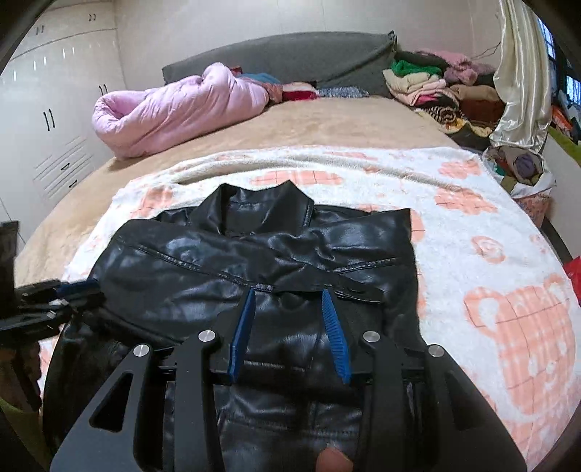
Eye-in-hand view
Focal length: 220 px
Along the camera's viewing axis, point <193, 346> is 6.8 cm out.
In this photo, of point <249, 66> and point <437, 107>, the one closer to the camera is point <437, 107>.
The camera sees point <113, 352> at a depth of 17.6 cm.
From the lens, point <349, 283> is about 18.7 cm away.
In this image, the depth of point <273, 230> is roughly 27.4 cm.
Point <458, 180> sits 36.5 cm from the camera.
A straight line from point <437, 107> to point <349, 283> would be 142.2 cm long.
